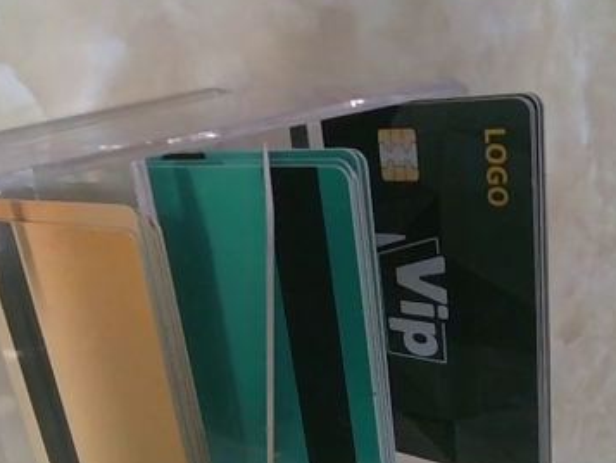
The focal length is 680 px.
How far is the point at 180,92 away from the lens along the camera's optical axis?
0.17 meters

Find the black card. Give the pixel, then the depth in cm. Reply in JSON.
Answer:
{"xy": [466, 289], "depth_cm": 14.3}

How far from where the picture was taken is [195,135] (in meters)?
0.17

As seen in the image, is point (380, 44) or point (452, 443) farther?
point (380, 44)

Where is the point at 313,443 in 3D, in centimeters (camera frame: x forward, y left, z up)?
(14.2, -0.1, -4.5)

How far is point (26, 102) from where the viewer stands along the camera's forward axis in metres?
0.15

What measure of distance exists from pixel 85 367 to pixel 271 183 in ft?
0.16

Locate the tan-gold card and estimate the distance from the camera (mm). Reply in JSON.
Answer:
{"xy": [71, 358], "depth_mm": 128}

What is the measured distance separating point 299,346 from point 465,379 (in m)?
0.04

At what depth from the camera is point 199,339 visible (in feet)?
0.47

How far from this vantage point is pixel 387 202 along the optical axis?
14.6 cm

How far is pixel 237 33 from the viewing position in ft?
0.58

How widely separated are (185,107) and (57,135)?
3.3 centimetres

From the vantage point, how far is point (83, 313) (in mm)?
122

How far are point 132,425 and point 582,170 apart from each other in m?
0.21

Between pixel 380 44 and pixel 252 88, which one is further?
pixel 380 44

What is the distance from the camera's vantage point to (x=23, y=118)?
14.9 cm

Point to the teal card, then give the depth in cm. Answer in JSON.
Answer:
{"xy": [233, 342], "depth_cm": 13.8}

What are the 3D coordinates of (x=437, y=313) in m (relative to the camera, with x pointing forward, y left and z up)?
(0.148, -0.028, -0.018)

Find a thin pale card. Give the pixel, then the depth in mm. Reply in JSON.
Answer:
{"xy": [268, 323], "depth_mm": 132}

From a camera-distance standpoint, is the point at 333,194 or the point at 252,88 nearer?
the point at 333,194
